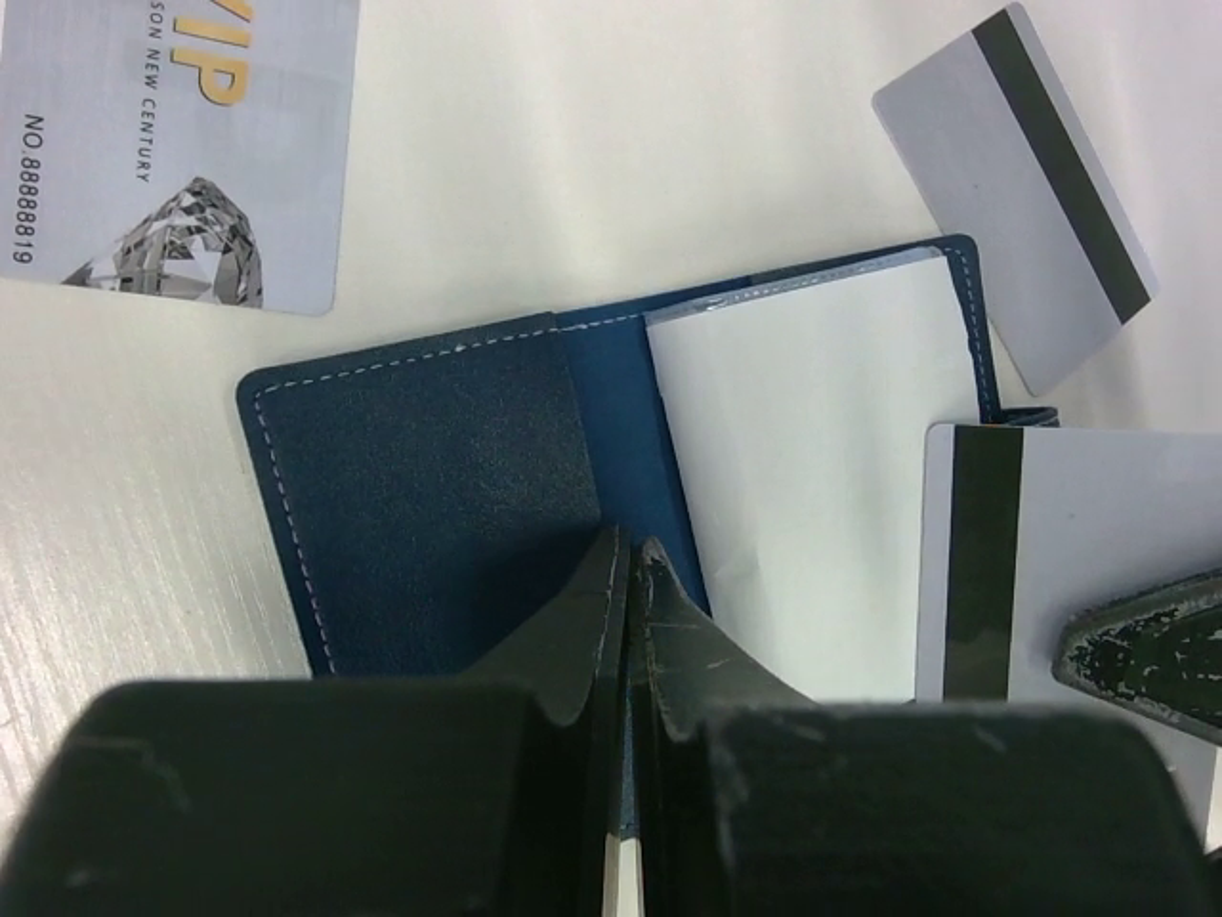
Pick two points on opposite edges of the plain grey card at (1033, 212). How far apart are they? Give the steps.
True size ≈ 8.6 cm
Edge pixels: (944, 48), (1104, 343)
Apparent size = √((1104 - 944)² + (343 - 48)²) = 336 px
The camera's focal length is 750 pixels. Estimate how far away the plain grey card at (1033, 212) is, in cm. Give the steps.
Distance = focal length × true size / apparent size = 750 × 8.6 / 336 = 19.2 cm
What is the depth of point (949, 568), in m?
0.159
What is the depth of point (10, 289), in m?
0.122
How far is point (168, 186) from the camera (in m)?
0.129
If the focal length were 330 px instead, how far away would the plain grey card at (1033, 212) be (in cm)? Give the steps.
Distance = focal length × true size / apparent size = 330 × 8.6 / 336 = 8.4 cm
